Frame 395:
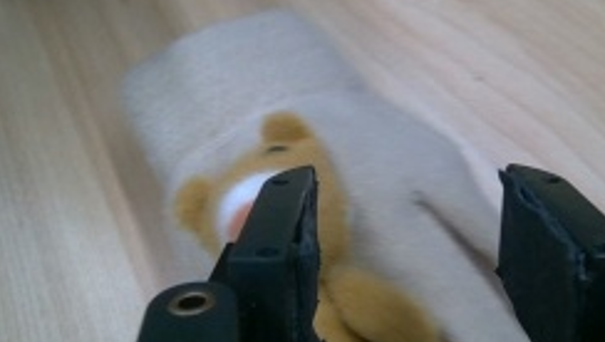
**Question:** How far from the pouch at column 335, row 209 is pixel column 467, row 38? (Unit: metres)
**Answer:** 0.129 meters.

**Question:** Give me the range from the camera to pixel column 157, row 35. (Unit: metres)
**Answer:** 0.254 meters.

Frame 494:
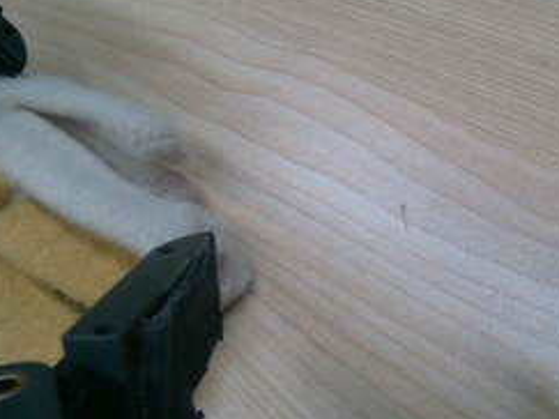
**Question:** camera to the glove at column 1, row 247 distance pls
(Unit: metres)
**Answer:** 0.147 meters.

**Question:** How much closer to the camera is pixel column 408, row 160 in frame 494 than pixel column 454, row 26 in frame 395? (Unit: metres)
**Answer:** 0.073 meters.

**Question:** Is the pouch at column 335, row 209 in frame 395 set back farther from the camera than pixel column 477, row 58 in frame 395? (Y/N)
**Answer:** N.

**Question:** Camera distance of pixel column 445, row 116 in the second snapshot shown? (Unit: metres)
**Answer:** 0.167 meters.

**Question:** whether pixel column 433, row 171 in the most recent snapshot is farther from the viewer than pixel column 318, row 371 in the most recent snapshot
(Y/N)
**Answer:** Y.

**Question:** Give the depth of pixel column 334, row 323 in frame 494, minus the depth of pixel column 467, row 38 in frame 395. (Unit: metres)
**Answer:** -0.091 meters.

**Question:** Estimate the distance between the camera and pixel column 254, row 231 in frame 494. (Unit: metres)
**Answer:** 0.164 meters.

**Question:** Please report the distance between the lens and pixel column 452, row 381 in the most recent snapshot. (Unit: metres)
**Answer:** 0.122 meters.

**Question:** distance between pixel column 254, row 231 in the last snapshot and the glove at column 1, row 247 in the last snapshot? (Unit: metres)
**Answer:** 0.068 meters.

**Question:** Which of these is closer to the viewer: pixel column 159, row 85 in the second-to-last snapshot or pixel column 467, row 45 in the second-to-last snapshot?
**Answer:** Pixel column 159, row 85 in the second-to-last snapshot.

